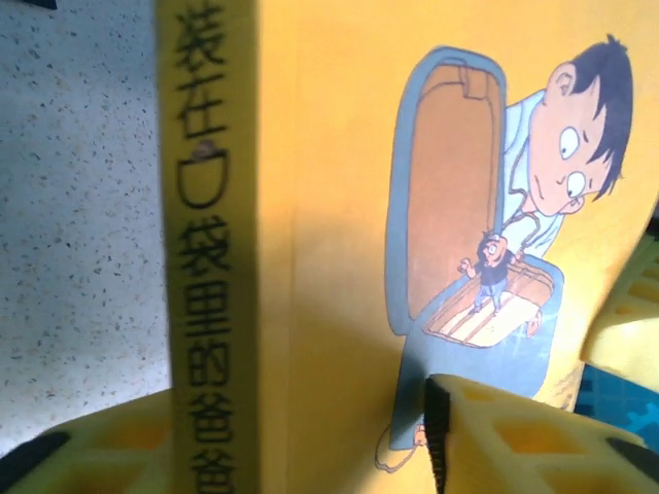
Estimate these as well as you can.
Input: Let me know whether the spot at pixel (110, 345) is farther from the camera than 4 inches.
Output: Yes.
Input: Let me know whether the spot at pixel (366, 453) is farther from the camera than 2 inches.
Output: Yes.
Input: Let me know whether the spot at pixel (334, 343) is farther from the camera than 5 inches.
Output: No.
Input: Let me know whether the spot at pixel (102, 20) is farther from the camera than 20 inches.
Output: No.
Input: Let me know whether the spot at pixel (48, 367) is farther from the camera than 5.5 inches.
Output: Yes.
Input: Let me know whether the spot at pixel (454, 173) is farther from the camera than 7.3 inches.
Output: No.
